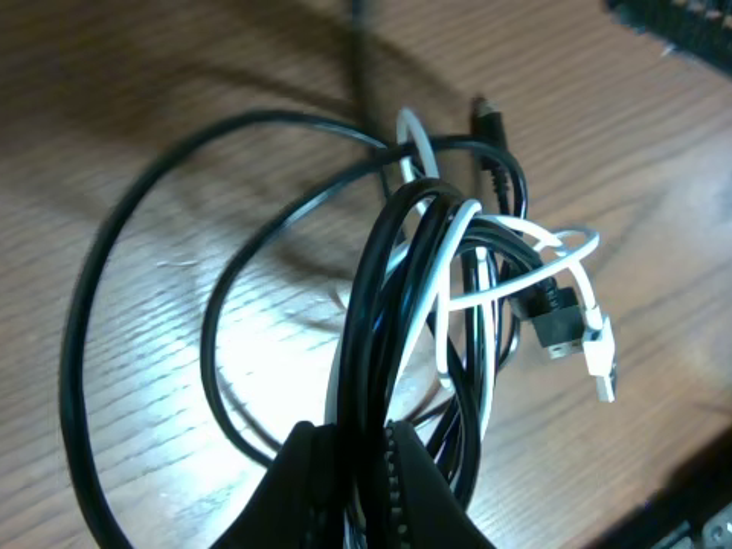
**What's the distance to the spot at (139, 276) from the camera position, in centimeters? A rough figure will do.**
17 centimeters

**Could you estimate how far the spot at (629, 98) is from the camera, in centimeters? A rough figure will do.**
23 centimeters

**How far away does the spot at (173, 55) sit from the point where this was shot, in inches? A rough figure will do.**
6 inches

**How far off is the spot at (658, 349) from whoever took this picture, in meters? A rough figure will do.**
0.29 meters

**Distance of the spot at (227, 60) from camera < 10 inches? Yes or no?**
yes

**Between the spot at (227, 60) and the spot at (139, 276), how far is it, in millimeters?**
78 millimeters

